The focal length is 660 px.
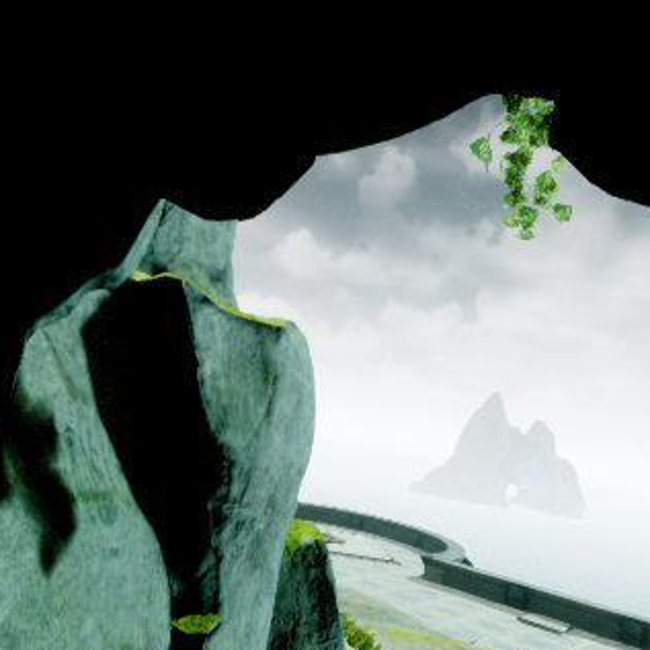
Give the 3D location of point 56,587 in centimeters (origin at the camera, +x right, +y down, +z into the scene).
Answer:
(-113, 110, 256)

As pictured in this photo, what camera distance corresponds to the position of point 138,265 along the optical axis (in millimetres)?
4067

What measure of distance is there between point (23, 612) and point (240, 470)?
61.5 inches

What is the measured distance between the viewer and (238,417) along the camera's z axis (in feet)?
12.5

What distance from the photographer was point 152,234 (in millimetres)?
4106

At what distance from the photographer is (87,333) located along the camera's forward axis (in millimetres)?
3273

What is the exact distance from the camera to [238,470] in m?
3.72

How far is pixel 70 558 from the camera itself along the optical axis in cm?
269

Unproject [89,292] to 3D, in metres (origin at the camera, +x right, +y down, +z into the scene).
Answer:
(-1.25, -0.16, 3.35)

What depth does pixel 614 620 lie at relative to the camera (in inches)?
829

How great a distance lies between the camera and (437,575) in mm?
24908

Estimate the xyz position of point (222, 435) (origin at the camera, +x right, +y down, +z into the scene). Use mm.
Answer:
(-593, 638, 3616)

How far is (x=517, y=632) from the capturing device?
19.8 metres
